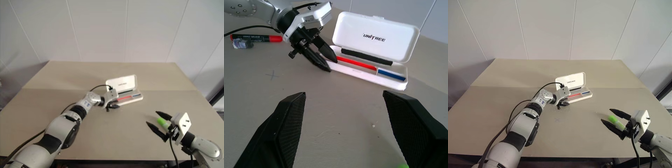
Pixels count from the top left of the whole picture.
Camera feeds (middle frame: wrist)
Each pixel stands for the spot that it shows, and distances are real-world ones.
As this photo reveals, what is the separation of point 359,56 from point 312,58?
12.5 centimetres

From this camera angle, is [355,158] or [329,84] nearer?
[355,158]

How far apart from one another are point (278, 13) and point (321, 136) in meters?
0.230

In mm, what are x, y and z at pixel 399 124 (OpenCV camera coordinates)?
(38, 24, 80)

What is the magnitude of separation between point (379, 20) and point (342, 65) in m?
0.128

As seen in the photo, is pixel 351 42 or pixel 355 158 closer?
pixel 355 158

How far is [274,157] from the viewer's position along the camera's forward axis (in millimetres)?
60

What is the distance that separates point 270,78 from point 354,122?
0.624 feet

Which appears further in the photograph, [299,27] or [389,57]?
[389,57]

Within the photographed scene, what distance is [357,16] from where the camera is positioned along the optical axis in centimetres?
30.8

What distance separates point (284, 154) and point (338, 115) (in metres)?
0.166

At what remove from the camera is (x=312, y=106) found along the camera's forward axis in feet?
0.777

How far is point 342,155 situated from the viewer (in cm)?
17.7

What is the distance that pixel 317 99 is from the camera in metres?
0.248

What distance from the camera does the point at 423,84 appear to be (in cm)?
30.2

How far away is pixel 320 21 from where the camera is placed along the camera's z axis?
0.234m

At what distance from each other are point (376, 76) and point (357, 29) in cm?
12.3

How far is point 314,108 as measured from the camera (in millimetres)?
234

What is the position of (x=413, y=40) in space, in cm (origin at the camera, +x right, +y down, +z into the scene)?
(17.5, -9.4, 29.7)

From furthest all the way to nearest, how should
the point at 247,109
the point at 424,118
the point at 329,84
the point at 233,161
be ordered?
the point at 329,84, the point at 247,109, the point at 233,161, the point at 424,118

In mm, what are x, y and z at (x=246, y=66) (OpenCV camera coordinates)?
(-193, -39, 304)

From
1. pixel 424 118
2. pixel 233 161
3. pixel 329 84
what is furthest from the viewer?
pixel 329 84

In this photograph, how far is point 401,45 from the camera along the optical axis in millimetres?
309
